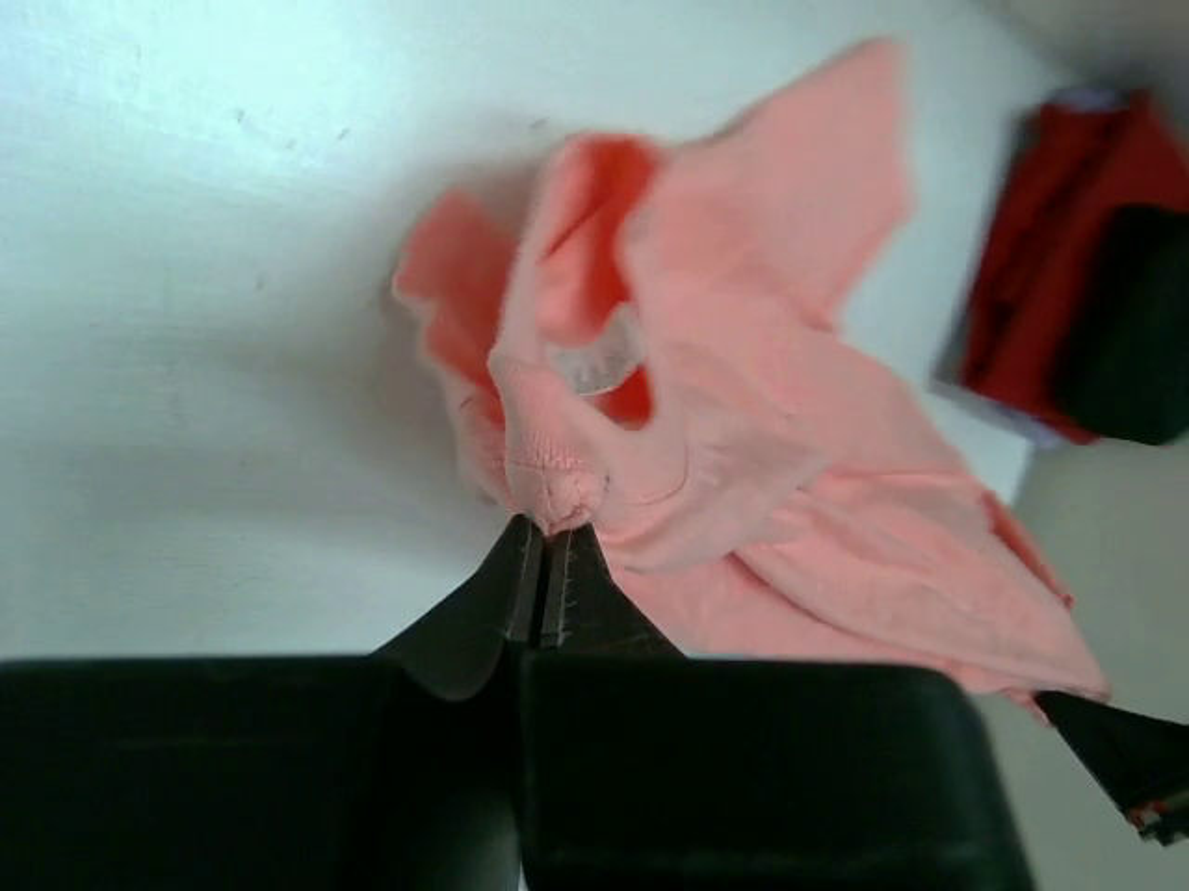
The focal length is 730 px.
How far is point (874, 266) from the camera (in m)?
0.501
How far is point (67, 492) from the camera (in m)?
0.273
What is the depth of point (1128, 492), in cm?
67.1
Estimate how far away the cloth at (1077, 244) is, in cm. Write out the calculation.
True size ≈ 24.1 cm
Endpoints: (1011, 406), (1139, 93)
Apparent size = √((1139 - 1011)² + (406 - 93)²) = 338 px
Distance = focal length × true size / apparent size = 730 × 24.1 / 338 = 52.1 cm
